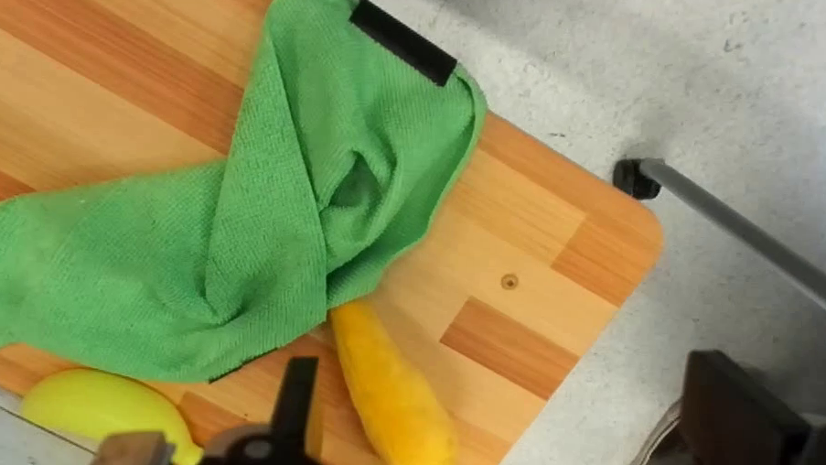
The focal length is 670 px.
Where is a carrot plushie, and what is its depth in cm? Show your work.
Location: (393, 395)
Endpoints: (362, 426), (428, 383)
Span in the image = sqrt((428 - 362)**2 + (426 - 383)**2) = 79 px
True span ~ 3.8 cm
Distance from the camera = focal length * true span / span in the image = 670 * 3.8 / 79 = 32.2 cm
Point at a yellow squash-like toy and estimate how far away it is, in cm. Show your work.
Location: (104, 405)
Endpoints: (31, 388), (190, 434)
Span in the image = sqrt((190 - 31)**2 + (434 - 388)**2) = 166 px
True span ~ 8.2 cm
Distance from the camera = focal length * true span / span in the image = 670 * 8.2 / 166 = 33.1 cm
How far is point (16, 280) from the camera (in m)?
0.317
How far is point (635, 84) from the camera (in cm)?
89.0
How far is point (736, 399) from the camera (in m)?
0.140
